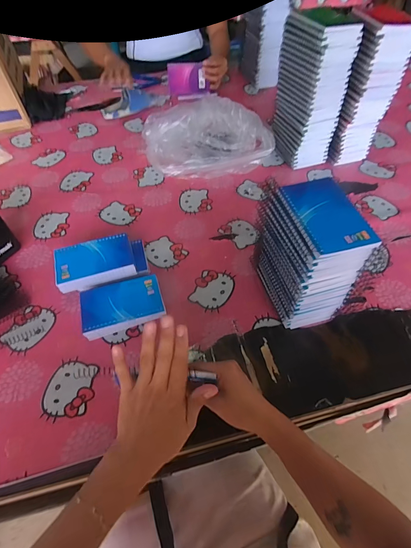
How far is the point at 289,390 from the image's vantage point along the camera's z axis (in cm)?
45.9

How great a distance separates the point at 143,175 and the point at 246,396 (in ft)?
1.999

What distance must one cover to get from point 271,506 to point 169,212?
0.595 metres

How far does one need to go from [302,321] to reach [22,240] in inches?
23.19

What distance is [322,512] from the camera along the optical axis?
0.370m

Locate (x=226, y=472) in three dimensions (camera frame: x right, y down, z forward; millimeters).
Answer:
(38, 356, 545)

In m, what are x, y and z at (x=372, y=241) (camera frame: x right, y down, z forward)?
(0.205, -0.039, 0.377)

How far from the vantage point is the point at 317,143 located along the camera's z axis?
758mm

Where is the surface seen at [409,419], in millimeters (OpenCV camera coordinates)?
(840, 599, 1258)

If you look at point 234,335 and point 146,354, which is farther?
point 234,335

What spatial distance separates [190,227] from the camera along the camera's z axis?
2.193 ft

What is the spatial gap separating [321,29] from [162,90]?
0.706m

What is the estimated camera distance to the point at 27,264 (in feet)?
2.020

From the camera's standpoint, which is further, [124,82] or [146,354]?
[124,82]

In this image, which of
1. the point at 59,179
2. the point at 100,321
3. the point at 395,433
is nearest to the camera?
the point at 100,321

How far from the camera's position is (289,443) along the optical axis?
1.235ft

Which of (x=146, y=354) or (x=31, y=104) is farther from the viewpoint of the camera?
(x=31, y=104)

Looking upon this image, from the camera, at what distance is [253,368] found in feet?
1.576

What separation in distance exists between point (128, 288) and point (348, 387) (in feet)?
1.263

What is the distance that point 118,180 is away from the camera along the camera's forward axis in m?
0.777

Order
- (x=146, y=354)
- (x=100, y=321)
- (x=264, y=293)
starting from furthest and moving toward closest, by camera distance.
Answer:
1. (x=264, y=293)
2. (x=100, y=321)
3. (x=146, y=354)

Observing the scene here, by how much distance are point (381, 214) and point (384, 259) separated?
0.495ft

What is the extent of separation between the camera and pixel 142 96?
3.163ft
